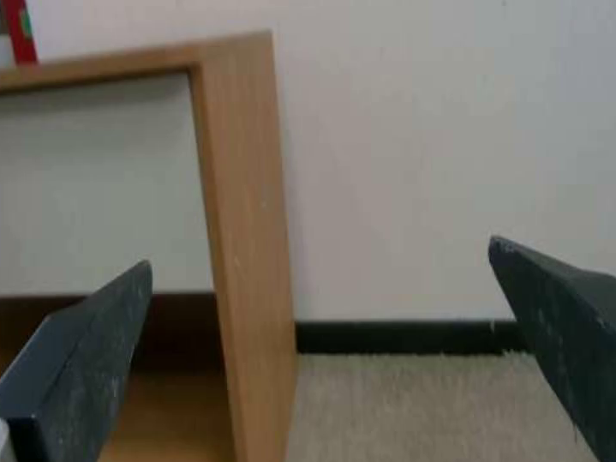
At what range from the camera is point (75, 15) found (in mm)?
670

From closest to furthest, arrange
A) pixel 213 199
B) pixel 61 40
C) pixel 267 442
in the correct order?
pixel 213 199 < pixel 267 442 < pixel 61 40

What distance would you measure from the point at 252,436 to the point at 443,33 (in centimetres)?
51.0

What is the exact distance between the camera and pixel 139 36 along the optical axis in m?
0.67

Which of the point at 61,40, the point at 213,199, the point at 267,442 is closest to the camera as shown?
the point at 213,199

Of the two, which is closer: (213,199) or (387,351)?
(213,199)

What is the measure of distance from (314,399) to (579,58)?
0.57 metres

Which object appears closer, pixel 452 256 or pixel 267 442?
pixel 267 442

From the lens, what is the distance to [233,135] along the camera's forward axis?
0.41 meters

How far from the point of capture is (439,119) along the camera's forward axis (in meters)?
0.68

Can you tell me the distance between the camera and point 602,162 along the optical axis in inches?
26.67

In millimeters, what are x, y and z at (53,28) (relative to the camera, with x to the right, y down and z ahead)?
(-430, -257, 678)

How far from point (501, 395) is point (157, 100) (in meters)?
0.63

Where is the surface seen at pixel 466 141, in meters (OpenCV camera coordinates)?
(0.256, -0.108, 0.684)

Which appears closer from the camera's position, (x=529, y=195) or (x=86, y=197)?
(x=86, y=197)

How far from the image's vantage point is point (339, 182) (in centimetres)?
71.9

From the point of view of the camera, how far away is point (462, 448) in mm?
615

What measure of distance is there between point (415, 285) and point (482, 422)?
0.20 m

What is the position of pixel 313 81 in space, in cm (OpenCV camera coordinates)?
(0.9, -18.2, 67.3)

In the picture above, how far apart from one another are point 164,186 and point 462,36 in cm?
49.0

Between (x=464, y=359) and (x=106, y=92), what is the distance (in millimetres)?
680

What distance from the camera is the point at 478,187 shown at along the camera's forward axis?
705mm

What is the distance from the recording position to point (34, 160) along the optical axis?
14.83 inches
